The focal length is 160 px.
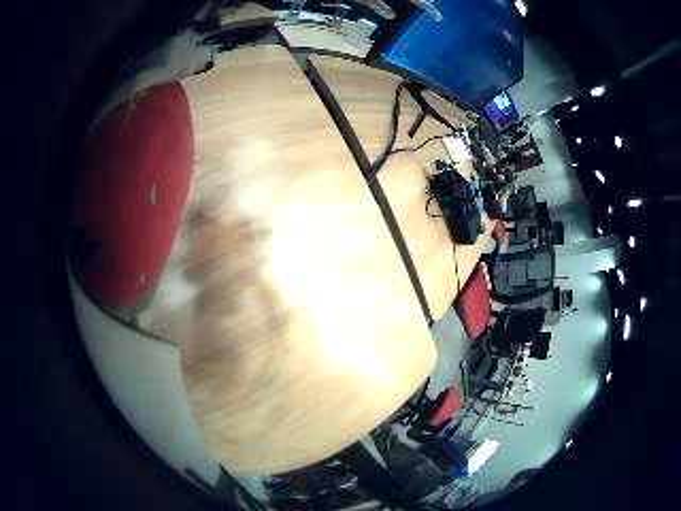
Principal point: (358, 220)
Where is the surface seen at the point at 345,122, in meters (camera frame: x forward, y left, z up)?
(0.287, 0.023, 0.228)

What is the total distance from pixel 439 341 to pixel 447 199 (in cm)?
164.6

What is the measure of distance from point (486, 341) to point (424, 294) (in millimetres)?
2900

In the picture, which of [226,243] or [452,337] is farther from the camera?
[452,337]

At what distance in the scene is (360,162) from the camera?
0.303m

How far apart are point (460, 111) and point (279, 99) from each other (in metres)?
1.203

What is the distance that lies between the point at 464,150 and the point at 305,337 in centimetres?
84.4

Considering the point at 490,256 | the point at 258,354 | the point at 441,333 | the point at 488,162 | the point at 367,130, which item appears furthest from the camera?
the point at 441,333

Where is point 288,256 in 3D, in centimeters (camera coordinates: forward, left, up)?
(15.1, 6.9, -2.4)

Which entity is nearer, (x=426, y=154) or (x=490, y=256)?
(x=426, y=154)

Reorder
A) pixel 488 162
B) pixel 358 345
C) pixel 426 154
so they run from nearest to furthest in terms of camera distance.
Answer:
pixel 358 345 → pixel 426 154 → pixel 488 162

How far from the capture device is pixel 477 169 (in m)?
0.597

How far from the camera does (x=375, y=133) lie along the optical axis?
30.9 centimetres

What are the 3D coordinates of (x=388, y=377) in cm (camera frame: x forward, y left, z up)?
(17.9, -4.6, -21.2)

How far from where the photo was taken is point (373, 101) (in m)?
0.332

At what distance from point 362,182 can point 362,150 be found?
11.7cm

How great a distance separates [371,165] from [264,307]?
27.7 cm

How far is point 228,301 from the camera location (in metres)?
0.116

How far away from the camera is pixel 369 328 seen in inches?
7.06

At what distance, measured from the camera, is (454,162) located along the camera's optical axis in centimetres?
47.4

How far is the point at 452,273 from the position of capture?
359 millimetres

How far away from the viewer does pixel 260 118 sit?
0.154 metres

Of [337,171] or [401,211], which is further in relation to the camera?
[401,211]
